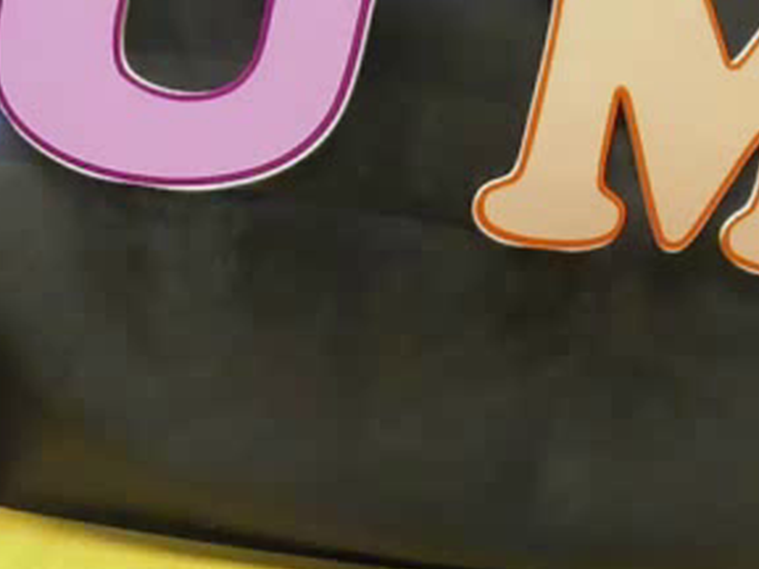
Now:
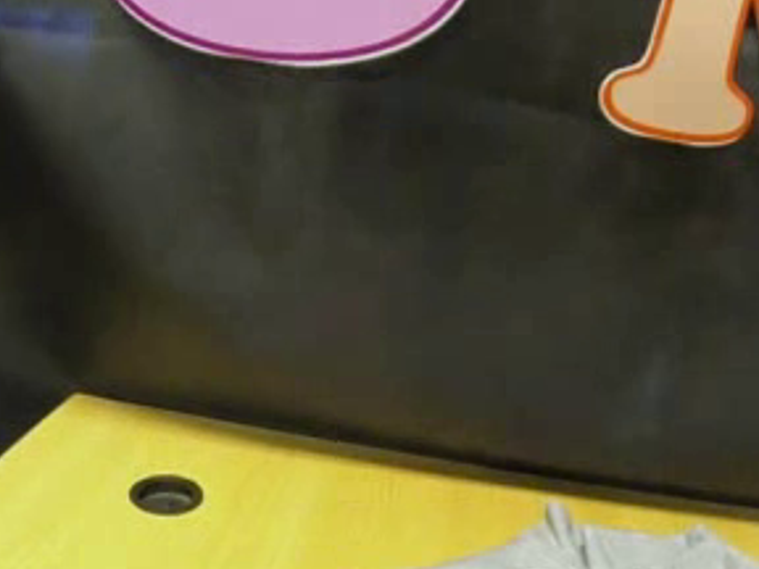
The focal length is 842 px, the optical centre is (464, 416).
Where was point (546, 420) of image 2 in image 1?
[442, 517]
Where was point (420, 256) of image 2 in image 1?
[309, 367]
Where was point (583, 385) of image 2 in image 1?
[475, 483]
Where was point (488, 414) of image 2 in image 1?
[386, 515]
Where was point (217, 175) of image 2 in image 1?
[113, 293]
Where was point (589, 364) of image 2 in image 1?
[479, 463]
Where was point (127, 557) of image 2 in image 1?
out of view
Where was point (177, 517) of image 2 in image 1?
out of view
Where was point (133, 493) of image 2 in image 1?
out of view
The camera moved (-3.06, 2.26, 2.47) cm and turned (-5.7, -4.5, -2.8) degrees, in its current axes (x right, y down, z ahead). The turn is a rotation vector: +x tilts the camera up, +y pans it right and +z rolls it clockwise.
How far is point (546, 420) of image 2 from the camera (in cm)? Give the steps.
In image 1: (442, 517)
Lens distortion: too large to triangulate
Depth by eye: about 65.1 cm
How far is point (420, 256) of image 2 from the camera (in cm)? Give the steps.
In image 1: (309, 367)
Lens distortion: too large to triangulate
Depth by eye: about 59.0 cm
